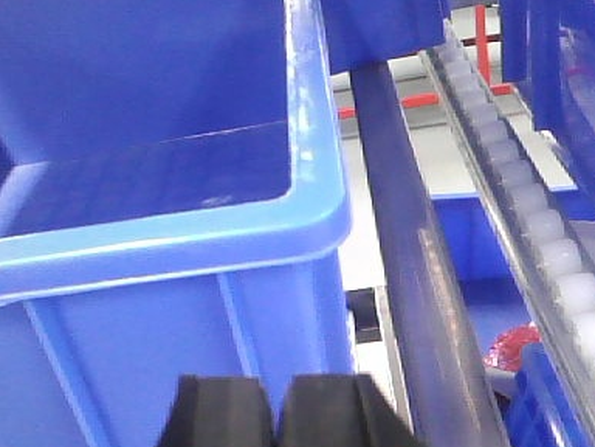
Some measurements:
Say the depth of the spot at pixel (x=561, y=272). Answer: 46.7 centimetres.
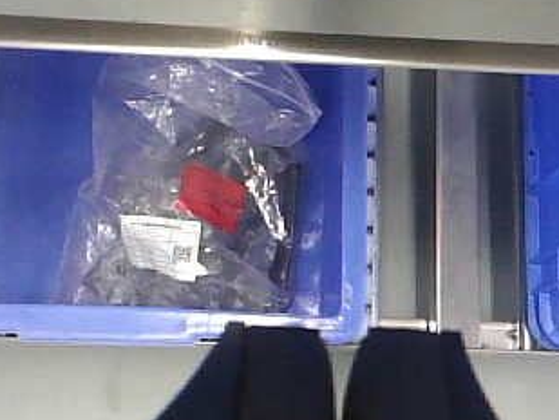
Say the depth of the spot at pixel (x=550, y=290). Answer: 76.4 centimetres.
